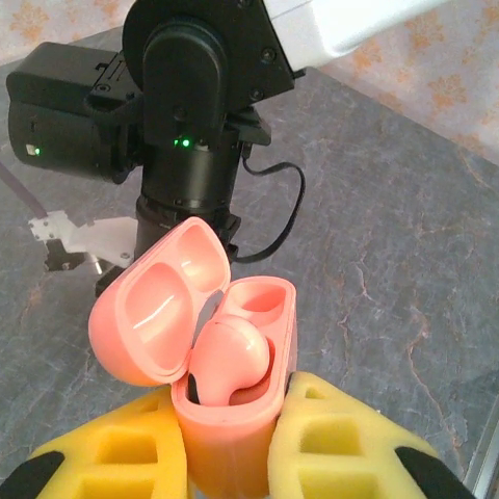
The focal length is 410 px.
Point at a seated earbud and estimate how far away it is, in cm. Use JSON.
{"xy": [231, 350], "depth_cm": 7.3}
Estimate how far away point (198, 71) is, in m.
0.162
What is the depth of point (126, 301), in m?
0.076
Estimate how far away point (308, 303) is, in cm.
39.1
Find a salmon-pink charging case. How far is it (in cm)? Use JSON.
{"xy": [142, 321], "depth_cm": 7.9}
